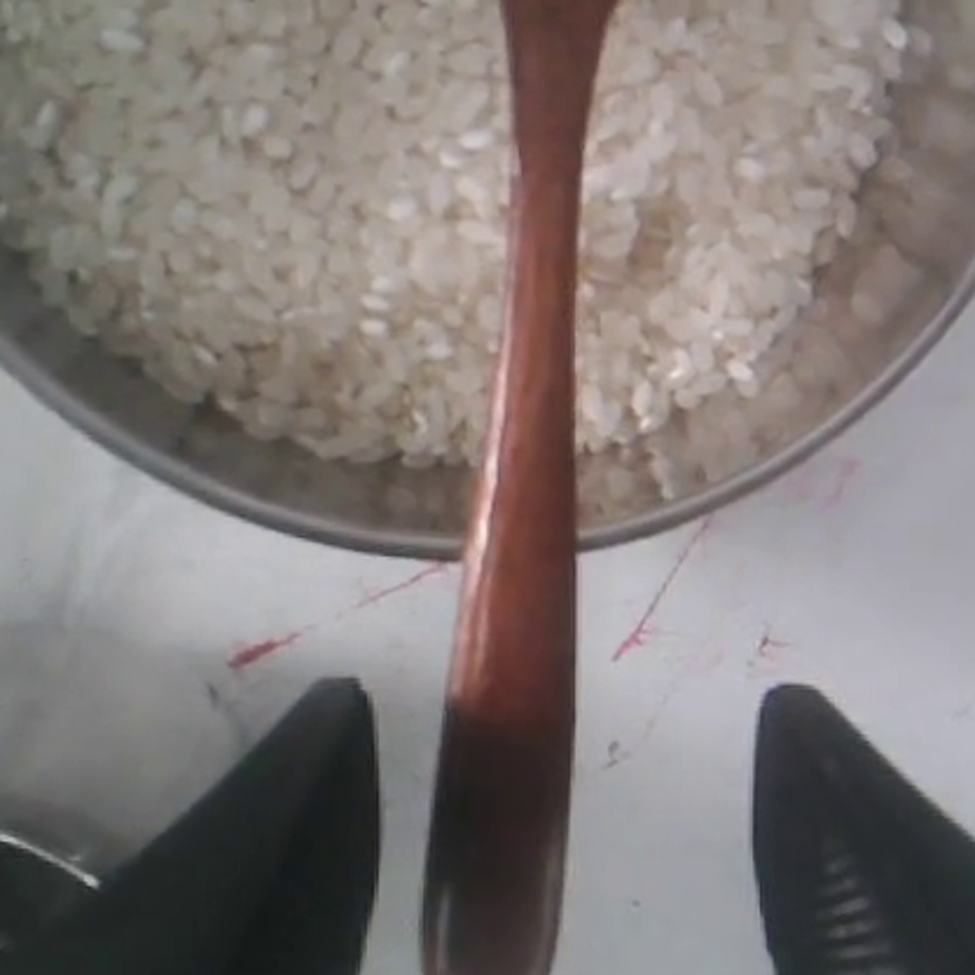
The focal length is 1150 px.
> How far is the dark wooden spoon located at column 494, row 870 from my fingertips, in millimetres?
approximately 9mm
